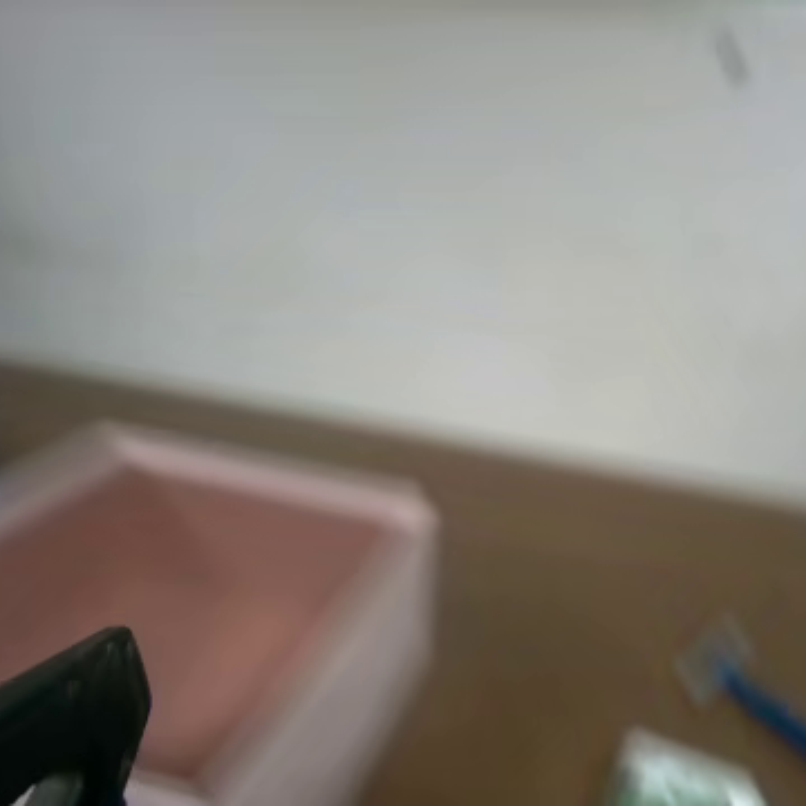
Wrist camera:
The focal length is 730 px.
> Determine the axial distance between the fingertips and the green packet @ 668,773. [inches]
5.6
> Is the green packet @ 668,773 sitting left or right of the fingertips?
right
